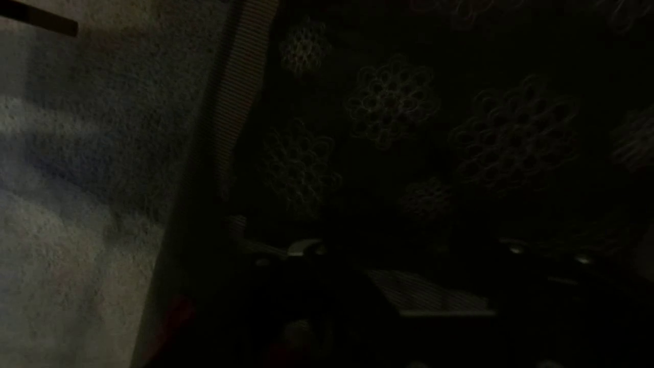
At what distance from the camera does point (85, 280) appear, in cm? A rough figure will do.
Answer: around 114 centimeters
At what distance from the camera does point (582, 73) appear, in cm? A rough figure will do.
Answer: around 26 centimeters
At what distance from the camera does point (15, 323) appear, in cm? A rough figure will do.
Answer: around 124 centimeters
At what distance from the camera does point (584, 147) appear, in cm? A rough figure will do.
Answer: around 26 centimeters
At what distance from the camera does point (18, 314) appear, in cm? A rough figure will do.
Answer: around 123 centimeters
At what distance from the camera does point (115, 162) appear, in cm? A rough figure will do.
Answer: around 105 centimeters
